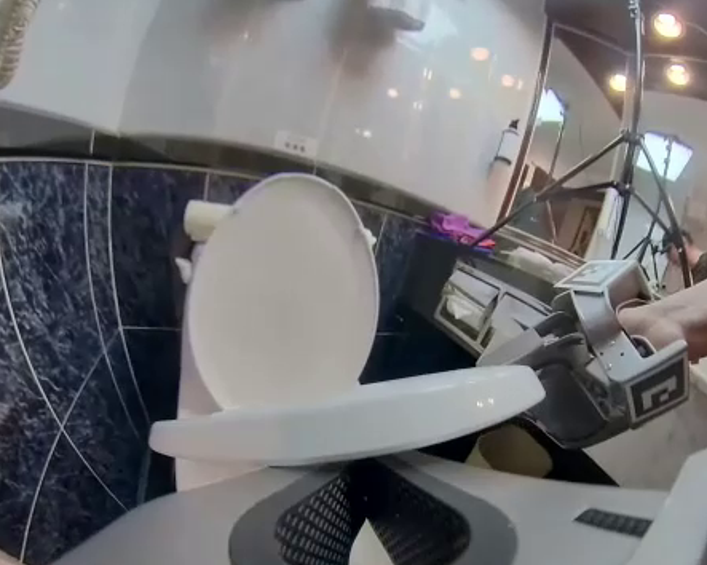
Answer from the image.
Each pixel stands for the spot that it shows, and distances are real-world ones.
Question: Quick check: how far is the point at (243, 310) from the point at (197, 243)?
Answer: 17.8cm.

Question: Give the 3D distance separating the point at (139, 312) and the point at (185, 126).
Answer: 46.0cm.

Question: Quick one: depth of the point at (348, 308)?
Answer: 47.6cm.

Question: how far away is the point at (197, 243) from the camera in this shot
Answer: 43.4cm.

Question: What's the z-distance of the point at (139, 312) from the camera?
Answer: 51.4cm.

